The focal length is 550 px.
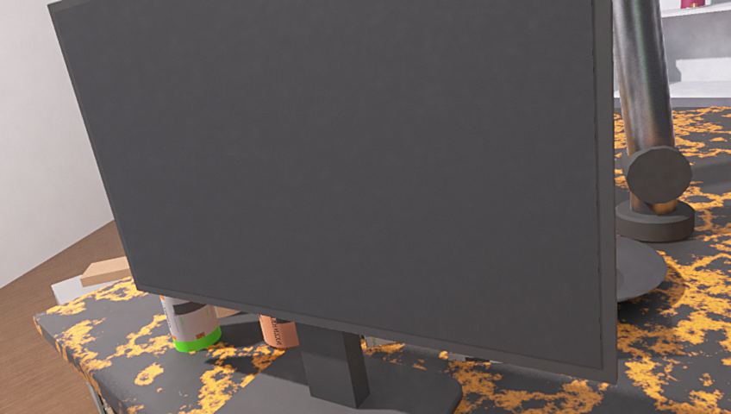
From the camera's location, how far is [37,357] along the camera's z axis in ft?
7.469

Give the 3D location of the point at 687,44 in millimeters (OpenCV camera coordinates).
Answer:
(1085, -548, 1840)

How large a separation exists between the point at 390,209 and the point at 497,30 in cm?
14.6

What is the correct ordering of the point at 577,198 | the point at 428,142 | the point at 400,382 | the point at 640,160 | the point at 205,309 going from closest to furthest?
the point at 577,198 → the point at 428,142 → the point at 400,382 → the point at 205,309 → the point at 640,160

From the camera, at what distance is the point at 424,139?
14.46 inches

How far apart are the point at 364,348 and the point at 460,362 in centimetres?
11.5

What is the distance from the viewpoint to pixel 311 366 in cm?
52.7

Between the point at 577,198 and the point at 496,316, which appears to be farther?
the point at 496,316

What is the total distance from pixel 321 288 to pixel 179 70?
223 mm

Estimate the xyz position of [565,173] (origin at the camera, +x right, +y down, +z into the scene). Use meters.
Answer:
(0.119, -0.020, 0.326)

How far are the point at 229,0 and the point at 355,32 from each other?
0.114m

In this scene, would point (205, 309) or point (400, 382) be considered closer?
point (400, 382)

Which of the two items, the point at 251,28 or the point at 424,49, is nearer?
the point at 424,49

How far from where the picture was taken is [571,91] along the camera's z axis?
30.8 centimetres

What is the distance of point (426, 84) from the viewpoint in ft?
1.159

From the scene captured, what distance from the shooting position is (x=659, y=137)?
739mm

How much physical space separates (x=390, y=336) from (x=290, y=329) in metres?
0.223

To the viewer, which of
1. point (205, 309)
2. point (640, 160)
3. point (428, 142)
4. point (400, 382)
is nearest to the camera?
point (428, 142)

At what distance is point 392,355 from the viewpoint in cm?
60.6

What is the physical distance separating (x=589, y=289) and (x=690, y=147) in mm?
1020

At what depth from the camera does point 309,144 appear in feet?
1.381

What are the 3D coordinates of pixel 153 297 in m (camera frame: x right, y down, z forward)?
(-0.335, 0.142, 0.861)

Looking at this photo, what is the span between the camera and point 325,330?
49.9cm
